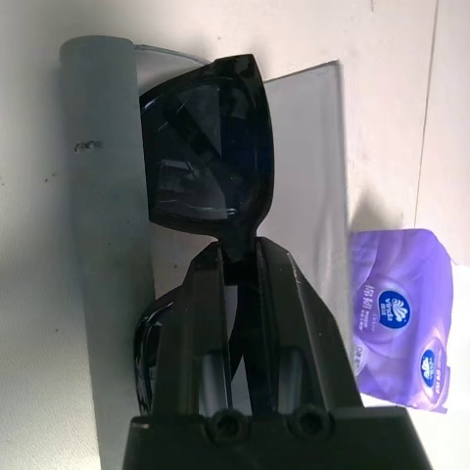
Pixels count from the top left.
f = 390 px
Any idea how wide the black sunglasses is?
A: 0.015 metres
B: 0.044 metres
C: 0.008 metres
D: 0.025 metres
B
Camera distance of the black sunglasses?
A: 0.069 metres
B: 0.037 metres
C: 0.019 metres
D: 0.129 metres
D
